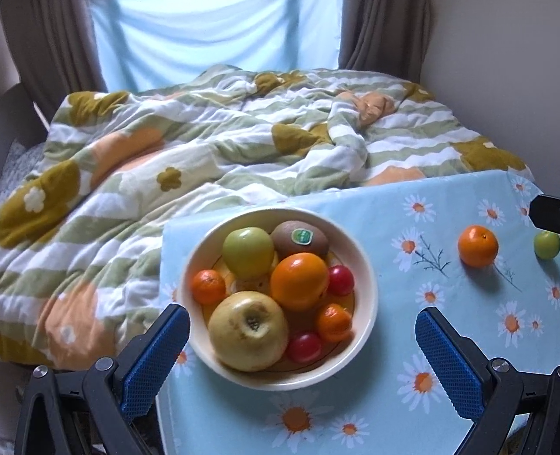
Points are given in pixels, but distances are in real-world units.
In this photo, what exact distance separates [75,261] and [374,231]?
2.193 ft

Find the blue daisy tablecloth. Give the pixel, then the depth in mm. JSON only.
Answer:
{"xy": [328, 434], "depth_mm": 192}

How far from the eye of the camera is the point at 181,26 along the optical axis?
101.0cm

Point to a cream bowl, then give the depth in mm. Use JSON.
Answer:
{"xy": [364, 278], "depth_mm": 261}

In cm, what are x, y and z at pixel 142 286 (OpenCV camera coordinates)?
(-27.1, 11.3, 46.8)

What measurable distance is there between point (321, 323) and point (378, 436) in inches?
5.17

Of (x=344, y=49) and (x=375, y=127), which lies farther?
(x=344, y=49)

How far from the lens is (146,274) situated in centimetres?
47.8

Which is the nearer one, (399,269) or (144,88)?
(399,269)

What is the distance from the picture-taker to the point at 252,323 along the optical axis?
20.5 cm

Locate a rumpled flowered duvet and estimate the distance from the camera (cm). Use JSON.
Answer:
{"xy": [174, 160], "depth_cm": 65.9}

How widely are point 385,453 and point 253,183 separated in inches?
22.89

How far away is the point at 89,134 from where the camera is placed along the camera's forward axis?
71.5 cm

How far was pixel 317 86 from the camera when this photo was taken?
97.1cm

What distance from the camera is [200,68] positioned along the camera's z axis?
1.213m

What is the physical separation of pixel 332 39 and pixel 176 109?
3.424 ft

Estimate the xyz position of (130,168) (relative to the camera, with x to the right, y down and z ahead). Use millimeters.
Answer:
(-414, -160, 646)

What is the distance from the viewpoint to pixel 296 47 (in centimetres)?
124.0

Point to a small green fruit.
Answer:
(546,245)

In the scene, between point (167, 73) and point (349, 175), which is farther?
point (167, 73)

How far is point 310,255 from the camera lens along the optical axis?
0.818 feet
